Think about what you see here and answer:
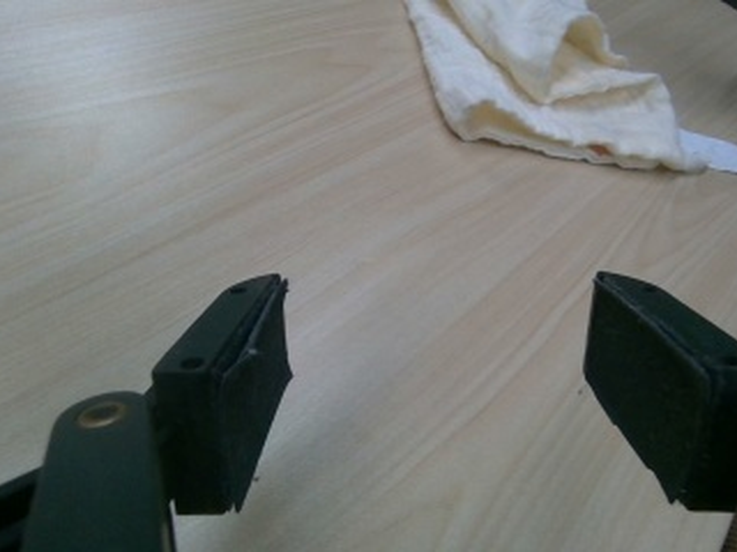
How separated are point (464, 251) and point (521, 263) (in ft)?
0.082

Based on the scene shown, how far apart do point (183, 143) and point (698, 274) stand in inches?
9.16

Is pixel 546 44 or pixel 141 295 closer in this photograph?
pixel 141 295

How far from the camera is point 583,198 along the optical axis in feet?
0.775

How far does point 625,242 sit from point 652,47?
23.1cm

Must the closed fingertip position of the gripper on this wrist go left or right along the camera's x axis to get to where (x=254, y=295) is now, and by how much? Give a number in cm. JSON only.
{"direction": "left", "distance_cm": 3.5}

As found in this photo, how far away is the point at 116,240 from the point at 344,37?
0.172 metres

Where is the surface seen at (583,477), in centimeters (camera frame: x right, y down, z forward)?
(6.8, 6.3, 15.4)

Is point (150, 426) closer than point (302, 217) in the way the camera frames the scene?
Yes

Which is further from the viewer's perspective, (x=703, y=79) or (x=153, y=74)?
(x=703, y=79)

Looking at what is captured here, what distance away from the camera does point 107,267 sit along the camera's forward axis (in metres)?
0.160

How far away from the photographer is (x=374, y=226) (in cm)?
19.6

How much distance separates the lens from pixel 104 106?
200mm

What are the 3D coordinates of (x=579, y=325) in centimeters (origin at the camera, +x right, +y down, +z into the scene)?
(8.2, 1.9, 19.0)

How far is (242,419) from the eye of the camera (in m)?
0.077

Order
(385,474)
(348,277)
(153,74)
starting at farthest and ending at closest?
(153,74) → (348,277) → (385,474)

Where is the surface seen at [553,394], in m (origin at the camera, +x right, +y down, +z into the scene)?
(0.064, 0.041, 0.169)

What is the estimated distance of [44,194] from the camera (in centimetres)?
17.1

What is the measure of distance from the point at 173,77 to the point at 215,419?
19.6cm

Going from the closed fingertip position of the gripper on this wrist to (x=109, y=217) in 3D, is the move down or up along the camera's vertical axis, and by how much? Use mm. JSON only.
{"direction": "up", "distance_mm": 26}

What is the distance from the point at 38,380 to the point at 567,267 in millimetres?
189

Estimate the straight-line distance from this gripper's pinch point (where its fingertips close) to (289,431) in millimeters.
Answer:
62

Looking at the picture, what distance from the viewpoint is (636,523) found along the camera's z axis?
149 mm

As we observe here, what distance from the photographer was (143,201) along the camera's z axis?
0.585 ft

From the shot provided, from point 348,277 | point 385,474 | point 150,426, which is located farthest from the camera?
point 348,277

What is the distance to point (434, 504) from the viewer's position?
13.9 cm

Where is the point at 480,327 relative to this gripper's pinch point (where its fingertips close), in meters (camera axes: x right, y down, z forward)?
(0.025, 0.012, 0.067)
